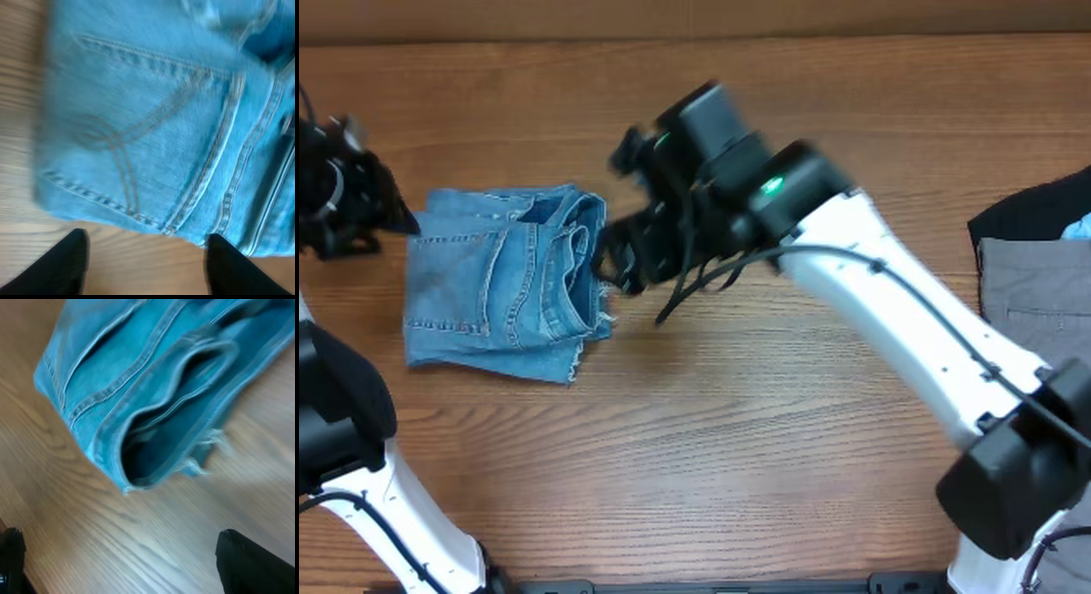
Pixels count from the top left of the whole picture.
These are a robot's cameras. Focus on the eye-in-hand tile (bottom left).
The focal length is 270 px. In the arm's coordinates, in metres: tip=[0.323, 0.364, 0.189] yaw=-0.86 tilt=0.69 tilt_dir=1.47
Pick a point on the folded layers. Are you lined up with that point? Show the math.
Folded layers: at (146, 389)
Going straight down, the gripper lands at: (217, 489)
Offset right in the image ≈ -0.035 m
Offset up in the image ≈ 0.083 m
Image right, in the arm's axes = (cos(yaw), sin(yaw)) = (cos(-0.86), sin(-0.86)) = (0.652, -0.758)
Image up, in the arm's axes = (-sin(yaw), cos(yaw)) = (0.758, 0.652)
Move = offset right · image right + offset up · image up = -0.035 · (0.652, -0.758) + 0.083 · (0.758, 0.652) = (0.040, 0.081) m
New position = tip + move = (0.323, 0.364) + (0.040, 0.081) = (0.363, 0.445) m
Distance to move = √(0.040² + 0.081²) = 0.090 m
Lined up (within 0.02 m)? 0.090 ≥ 0.02, so no
